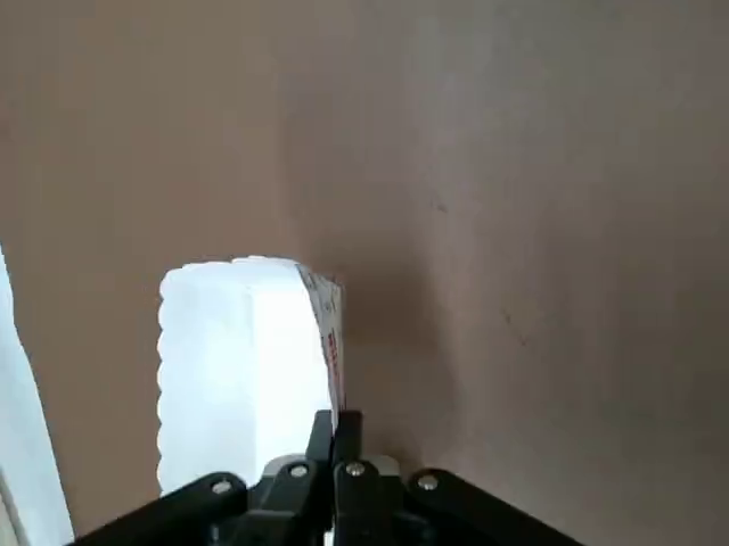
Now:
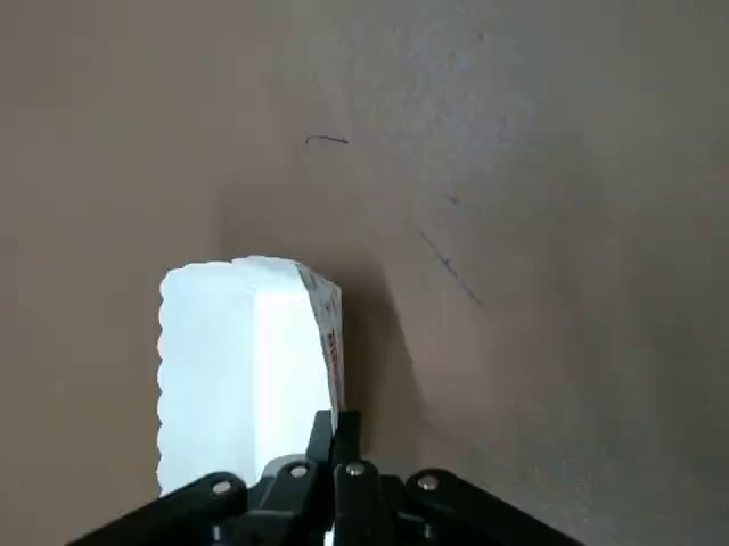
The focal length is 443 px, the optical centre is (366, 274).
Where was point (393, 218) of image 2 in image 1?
[474, 276]
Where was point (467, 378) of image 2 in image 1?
[509, 400]
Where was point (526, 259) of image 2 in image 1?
[571, 326]
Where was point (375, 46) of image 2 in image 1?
[486, 143]
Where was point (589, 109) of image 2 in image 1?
[641, 232]
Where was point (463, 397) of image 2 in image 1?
[502, 412]
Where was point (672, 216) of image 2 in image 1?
[682, 319]
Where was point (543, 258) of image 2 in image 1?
[584, 328]
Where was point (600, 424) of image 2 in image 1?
[600, 446]
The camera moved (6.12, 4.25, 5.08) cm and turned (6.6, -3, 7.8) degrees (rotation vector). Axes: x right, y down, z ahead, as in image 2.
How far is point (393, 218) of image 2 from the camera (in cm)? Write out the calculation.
Match in image 1: (474, 276)
Lens distortion: small
Without the rotation = (474, 276) rotated by (-6.6, 3, -7.8) degrees = (502, 311)
Shift in x = 502 - 393 = 109 px
Pixels from centre = 502 - 366 = 136 px
Depth = (focal length * move right - pixels from centre * move ahead) / shift = (443 * 6.12 - 136 * 5.08) / 109 = (2711.16 - 690.88) / 109 = 2020.28 / 109 = 18.5 cm
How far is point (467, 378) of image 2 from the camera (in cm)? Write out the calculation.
Match in image 1: (509, 400)
Lens distortion: small
Without the rotation = (509, 400) rotated by (-6.6, 3, -7.8) degrees = (562, 436)
Shift in x = 562 - 467 = 95 px
Pixels from centre = 562 - 366 = 196 px
Depth = (focal length * move right - pixels from centre * move ahead) / shift = (443 * 6.12 - 196 * 5.08) / 95 = (2711.16 - 995.68) / 95 = 1715.48 / 95 = 18.1 cm
